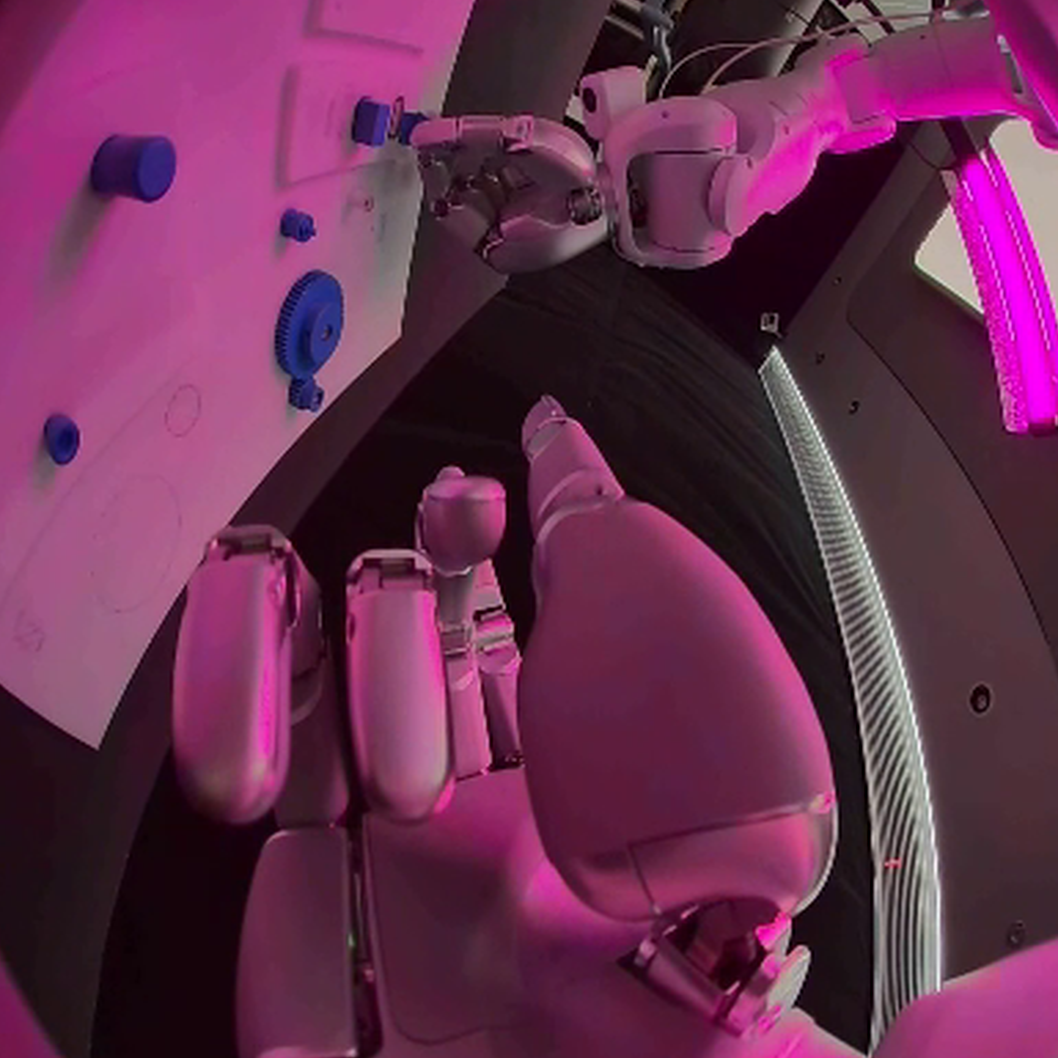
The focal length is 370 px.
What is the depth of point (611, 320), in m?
1.538
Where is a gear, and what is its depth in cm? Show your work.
Position in the image: (309, 320)
Edge pixels: (309, 273), (309, 377)
Size in the image = 377 - 273 = 104 px
Physical size ≈ 5.7 cm
Depth = focal length × physical size / size in the image = 370 × 5.7 / 104 = 20.3 cm
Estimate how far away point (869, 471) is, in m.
1.358
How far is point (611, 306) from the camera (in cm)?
163.9
